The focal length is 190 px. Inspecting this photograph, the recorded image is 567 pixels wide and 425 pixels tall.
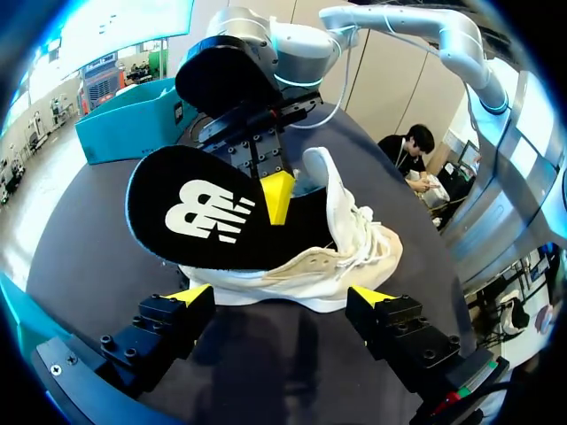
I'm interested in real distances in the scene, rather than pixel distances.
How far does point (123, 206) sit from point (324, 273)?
34.4 centimetres

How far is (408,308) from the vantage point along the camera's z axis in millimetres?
61

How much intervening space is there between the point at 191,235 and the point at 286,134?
48.6 cm

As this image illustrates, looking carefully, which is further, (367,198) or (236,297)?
(367,198)

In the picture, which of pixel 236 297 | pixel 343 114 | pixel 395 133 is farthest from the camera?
pixel 395 133

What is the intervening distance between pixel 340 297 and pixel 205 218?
0.175 m

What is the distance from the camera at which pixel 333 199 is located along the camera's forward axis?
137mm

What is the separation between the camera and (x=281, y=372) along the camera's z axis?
15.1 cm

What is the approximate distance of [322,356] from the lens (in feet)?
0.551

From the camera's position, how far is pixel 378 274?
0.194 metres

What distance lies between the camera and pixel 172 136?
0.365 meters

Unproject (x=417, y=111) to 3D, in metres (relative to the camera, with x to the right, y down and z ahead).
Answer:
(1.757, -1.368, 1.650)

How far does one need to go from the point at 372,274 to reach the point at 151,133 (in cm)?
46.9

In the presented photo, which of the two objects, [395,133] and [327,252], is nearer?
[327,252]

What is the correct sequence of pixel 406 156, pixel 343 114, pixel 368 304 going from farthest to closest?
pixel 406 156
pixel 343 114
pixel 368 304

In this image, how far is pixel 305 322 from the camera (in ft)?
0.638

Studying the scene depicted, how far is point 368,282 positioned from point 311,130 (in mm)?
495

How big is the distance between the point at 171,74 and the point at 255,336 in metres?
2.863

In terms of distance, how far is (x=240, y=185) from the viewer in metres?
0.110

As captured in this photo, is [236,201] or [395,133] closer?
[236,201]

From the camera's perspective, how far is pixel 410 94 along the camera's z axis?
59.37 inches

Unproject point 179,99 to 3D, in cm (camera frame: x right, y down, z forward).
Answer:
(-25.6, -29.4, 35.0)

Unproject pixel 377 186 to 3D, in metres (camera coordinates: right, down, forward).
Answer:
(0.230, -0.073, 0.404)
